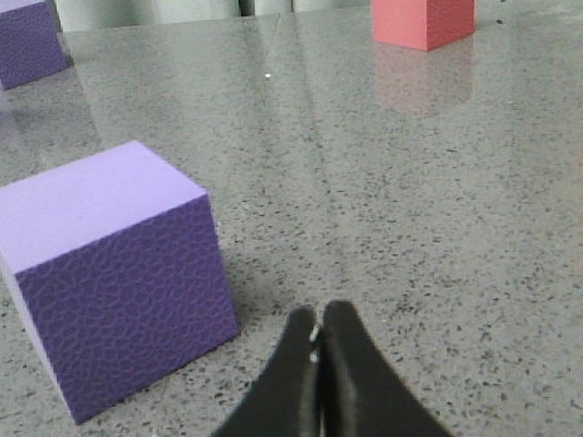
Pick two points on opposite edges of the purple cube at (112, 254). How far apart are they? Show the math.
Physical size ≈ 8.3 cm
Endpoints: (74, 162), (163, 373)
Size in pixels = sqrt((163 - 74)^2 + (373 - 162)^2) = 229 px
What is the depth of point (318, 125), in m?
0.39
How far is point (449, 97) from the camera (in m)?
0.41
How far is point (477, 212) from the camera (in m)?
0.29
